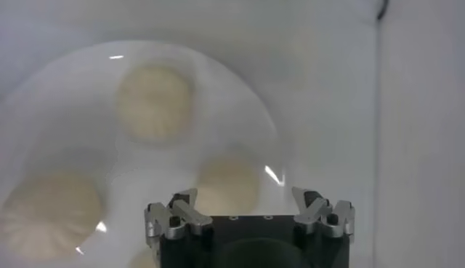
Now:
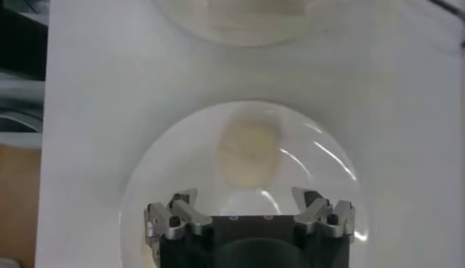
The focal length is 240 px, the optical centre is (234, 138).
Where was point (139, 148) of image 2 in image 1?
[10, 95]
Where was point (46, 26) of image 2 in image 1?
out of view
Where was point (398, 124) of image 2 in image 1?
[316, 86]
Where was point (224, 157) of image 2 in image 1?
[126, 110]
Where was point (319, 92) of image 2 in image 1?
[238, 47]
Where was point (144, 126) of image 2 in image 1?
[16, 68]
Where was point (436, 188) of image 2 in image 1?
[349, 149]
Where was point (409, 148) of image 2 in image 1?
[326, 110]
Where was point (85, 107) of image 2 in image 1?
out of view
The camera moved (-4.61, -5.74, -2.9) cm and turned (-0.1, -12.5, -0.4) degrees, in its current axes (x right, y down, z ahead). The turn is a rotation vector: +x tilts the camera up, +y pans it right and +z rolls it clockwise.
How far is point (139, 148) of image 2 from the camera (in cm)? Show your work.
In image 1: (10, 95)
Lens distortion: small
Without the rotation = (10, 95) rotated by (0.1, 12.5, 0.4) degrees = (93, 100)
Shift in y = 100 − 148 = -48 px
Pixels from centre = 100 − 138 = -38 px
Depth = (focal length × move down − pixels from centre × move ahead) / shift = (240 × (-5.74) − (-38) × (-2.9)) / (-48) = (-1377.6 − 110.2) / (-48) = -1487.8 / (-48) = 31.0 cm
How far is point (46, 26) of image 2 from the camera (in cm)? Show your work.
In image 1: out of view, so can't triangulate
Estimated depth ≈ 73.6 cm
